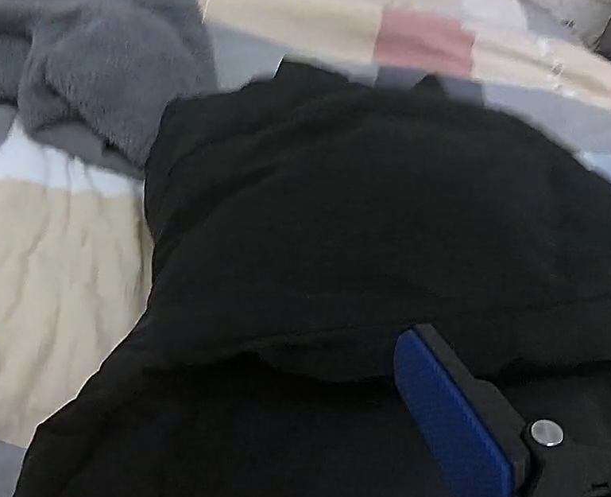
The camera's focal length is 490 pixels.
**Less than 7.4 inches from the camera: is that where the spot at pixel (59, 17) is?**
No

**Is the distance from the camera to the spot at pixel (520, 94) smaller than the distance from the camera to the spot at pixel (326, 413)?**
No

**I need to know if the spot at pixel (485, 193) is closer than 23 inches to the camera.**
Yes

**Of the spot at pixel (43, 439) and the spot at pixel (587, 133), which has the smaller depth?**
The spot at pixel (43, 439)

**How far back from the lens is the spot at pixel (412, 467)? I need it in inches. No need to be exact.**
10 inches

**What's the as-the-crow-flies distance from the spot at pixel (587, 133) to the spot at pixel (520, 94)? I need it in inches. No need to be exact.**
5 inches

